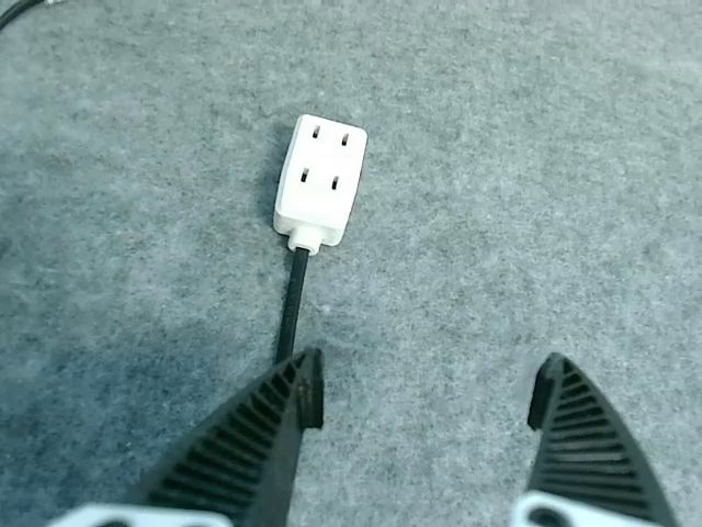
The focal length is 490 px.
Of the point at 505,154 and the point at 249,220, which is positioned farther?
the point at 505,154

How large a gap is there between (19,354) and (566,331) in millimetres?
196

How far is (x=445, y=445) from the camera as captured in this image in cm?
16.8

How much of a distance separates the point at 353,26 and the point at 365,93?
0.162 feet

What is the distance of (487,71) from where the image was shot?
0.903 feet

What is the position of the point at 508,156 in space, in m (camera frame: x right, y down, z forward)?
(0.071, -0.053, 0.245)

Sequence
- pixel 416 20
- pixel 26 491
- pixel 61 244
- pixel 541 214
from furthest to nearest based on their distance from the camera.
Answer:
pixel 416 20
pixel 541 214
pixel 61 244
pixel 26 491

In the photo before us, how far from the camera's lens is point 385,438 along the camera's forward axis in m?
0.165

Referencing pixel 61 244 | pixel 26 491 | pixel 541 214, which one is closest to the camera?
pixel 26 491

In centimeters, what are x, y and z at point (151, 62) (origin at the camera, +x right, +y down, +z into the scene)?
(-9.7, -9.2, 22.6)

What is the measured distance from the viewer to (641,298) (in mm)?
215

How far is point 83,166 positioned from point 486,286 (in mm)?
167

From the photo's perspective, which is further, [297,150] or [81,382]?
[297,150]

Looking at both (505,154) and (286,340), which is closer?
(286,340)

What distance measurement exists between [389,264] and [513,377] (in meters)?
0.063

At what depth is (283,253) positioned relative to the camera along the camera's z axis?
19.5 centimetres

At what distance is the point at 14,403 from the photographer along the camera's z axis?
0.152 m

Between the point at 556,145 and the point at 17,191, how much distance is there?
243 mm

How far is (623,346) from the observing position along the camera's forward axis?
0.201m

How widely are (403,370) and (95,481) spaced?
0.333 feet

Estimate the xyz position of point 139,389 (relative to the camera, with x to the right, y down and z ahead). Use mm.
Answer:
(-73, 40, 161)

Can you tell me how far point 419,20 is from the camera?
0.284 metres

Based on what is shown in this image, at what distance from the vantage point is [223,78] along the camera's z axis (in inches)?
9.06
